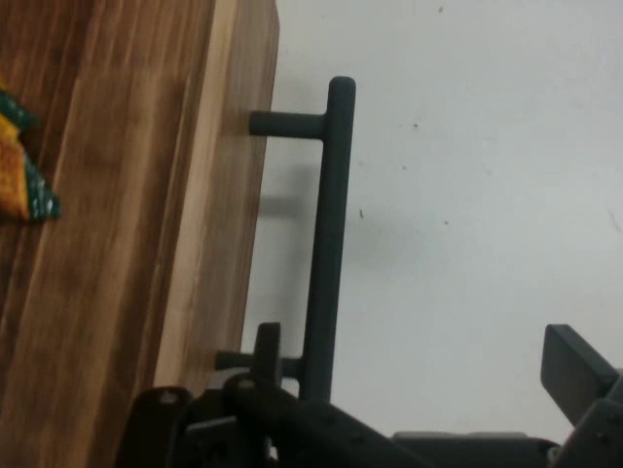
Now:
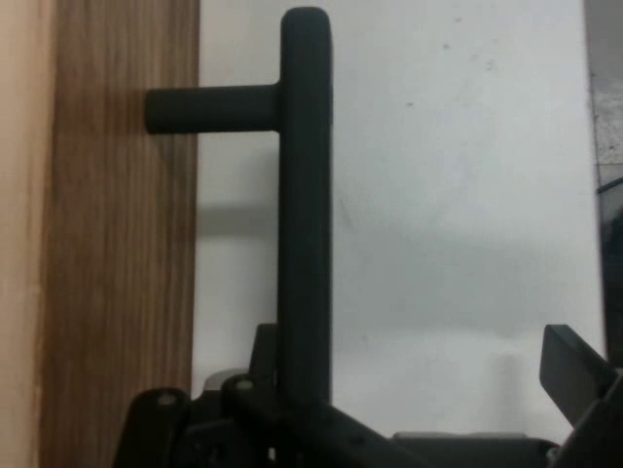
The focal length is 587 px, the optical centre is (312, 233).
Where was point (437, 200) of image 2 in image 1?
out of view
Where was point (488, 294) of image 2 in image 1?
out of view
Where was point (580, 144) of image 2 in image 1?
out of view
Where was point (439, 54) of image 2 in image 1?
out of view
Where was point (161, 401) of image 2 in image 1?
on the gripper
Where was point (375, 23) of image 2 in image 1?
out of view
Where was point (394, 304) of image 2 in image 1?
out of view
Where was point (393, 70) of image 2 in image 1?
out of view
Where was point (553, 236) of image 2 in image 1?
out of view
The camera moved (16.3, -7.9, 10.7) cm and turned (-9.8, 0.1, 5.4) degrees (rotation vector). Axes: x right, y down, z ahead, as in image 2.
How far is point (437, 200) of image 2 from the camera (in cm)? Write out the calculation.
Match in image 1: out of view, so can't triangulate
Depth by eye: about 23.8 cm
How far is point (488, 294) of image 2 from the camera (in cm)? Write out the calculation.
Match in image 1: out of view, so can't triangulate
Depth by eye: about 23.2 cm
